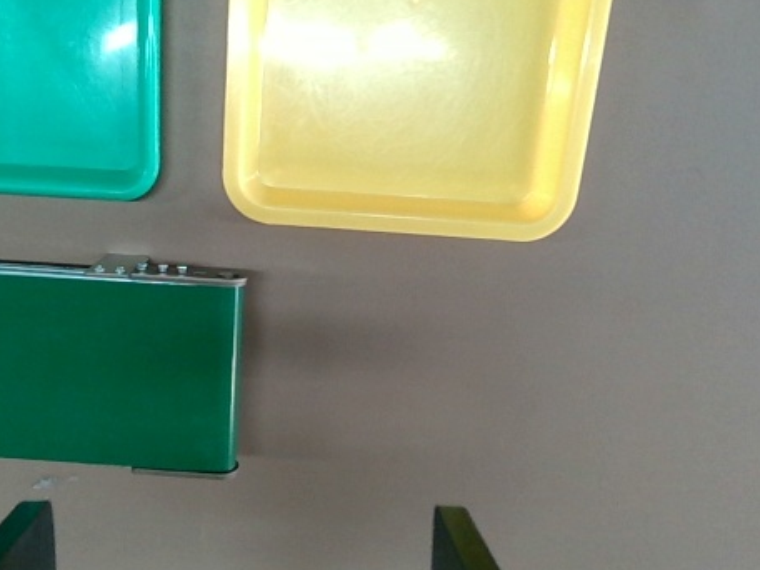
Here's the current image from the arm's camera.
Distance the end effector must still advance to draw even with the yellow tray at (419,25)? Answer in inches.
13.2 inches more.
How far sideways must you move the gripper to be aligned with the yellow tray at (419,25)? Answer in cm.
10.7 centimeters right to line up with the yellow tray at (419,25).
